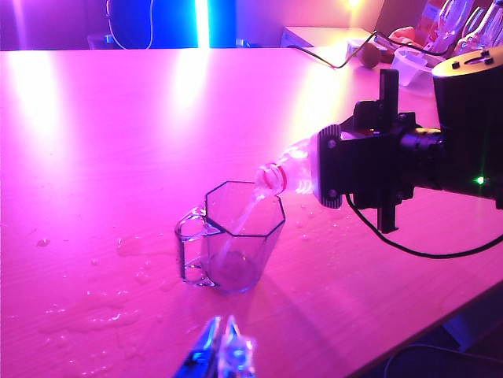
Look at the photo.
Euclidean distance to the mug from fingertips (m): 0.224
